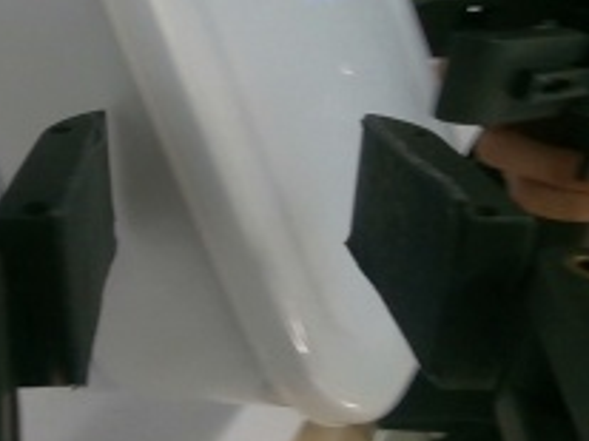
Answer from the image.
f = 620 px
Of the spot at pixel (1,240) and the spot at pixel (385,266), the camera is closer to the spot at pixel (1,240).
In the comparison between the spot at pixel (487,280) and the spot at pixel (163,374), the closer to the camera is the spot at pixel (487,280).
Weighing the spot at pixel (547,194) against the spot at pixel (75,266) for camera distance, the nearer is the spot at pixel (75,266).
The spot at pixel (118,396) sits 5.9 in from the camera.
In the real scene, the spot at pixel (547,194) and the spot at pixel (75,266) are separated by 7.6 in, point to point.
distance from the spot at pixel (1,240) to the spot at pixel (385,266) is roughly 2.2 in
